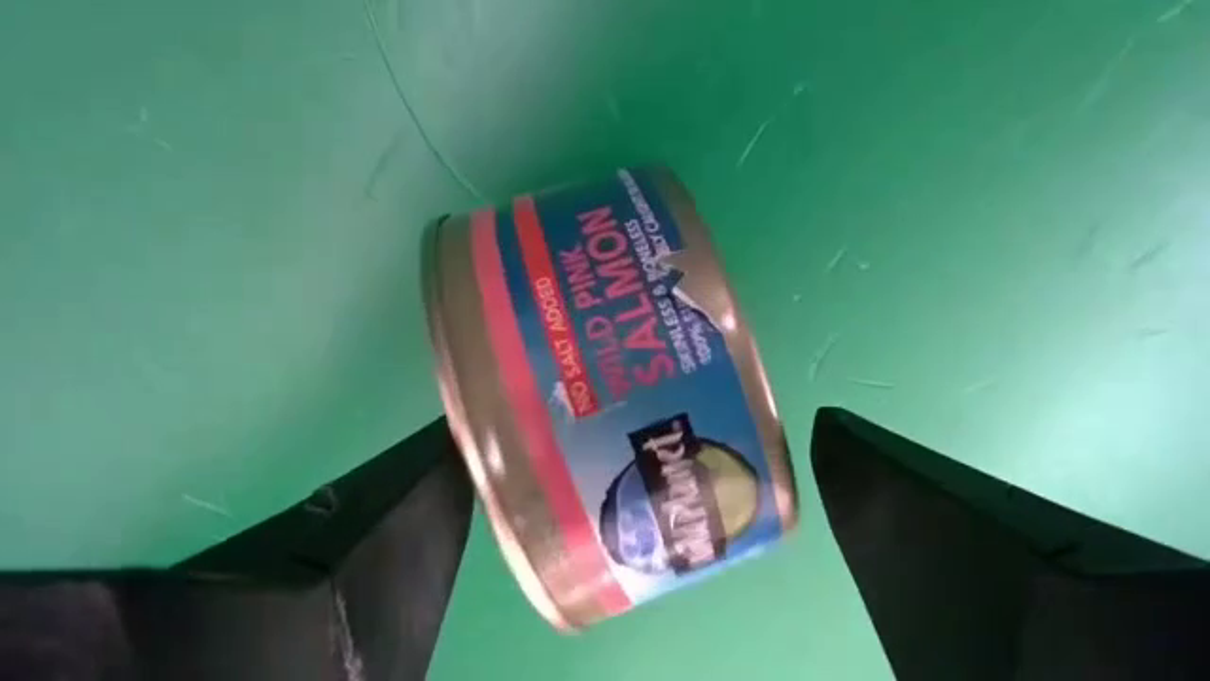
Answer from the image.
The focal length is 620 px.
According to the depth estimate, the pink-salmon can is 3.4 inches from the camera.
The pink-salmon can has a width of 1.8 inches.
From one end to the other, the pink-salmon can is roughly 2.6 inches.
